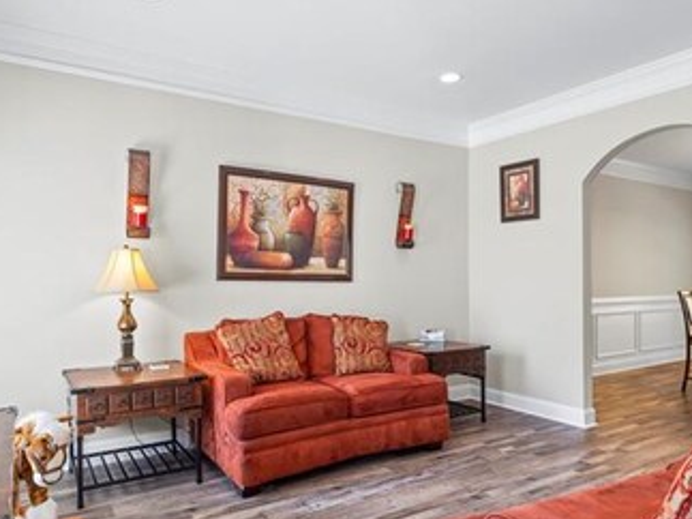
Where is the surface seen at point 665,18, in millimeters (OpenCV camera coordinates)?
(1834, -1377, 3012)

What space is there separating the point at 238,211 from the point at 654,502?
3.14 metres

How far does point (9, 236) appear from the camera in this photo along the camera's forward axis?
3.24 meters

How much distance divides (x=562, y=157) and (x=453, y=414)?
2.35 metres

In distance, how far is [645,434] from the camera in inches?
158

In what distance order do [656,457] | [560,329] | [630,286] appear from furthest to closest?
[630,286], [560,329], [656,457]

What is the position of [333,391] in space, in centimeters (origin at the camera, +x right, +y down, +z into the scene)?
(-7, 80, 327)

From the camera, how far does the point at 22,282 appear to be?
327 centimetres

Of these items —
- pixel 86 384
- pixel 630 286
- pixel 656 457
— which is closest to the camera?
pixel 86 384

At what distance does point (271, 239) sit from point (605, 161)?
2653 millimetres

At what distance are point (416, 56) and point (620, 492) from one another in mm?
2892

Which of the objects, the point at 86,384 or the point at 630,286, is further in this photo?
the point at 630,286

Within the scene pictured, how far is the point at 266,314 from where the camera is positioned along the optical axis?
4.07m

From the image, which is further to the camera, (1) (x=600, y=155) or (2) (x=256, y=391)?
(1) (x=600, y=155)

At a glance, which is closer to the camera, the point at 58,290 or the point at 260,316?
the point at 58,290

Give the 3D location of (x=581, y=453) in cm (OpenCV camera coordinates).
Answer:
(160, 131, 356)

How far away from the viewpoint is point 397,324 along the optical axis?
4.73 metres

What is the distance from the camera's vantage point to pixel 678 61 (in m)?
3.52

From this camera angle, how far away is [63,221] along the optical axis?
338 cm

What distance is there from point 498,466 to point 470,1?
9.01 feet

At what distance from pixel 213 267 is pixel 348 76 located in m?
1.70

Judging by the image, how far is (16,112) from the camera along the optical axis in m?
3.28

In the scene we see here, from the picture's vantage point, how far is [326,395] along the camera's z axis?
3201mm
